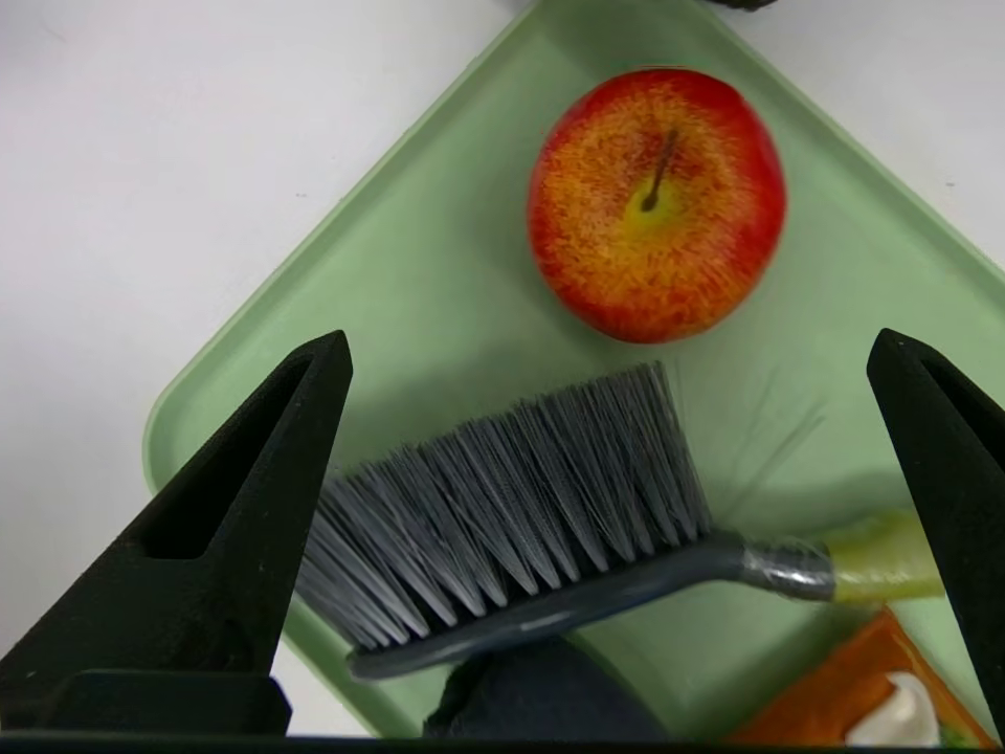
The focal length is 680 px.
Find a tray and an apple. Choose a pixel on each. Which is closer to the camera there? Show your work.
Tray: at (410, 273), depth ≈ 25.8 cm
Apple: at (656, 181), depth ≈ 18.6 cm
Comparison: 18.6 < 25.8
Closer: apple
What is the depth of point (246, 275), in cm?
26.5
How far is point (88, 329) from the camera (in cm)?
26.9
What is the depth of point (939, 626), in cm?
23.8
